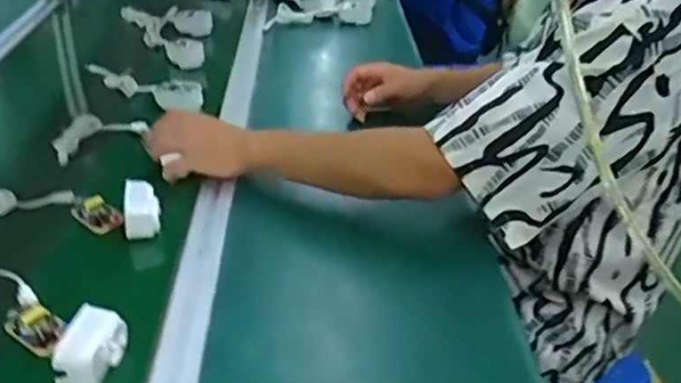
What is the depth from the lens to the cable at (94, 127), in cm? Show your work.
Edges: (56, 157), (147, 122)
Actual span parallel to the image plane ≈ 13.4 cm
Span in the image = √((147 − 56)² + (157 − 122)²) = 97 px
Focal length ≈ 670 px
Distance from the camera = focal length × actual span ÷ span in the image = 670 × 13.4 ÷ 97 = 92.6 cm
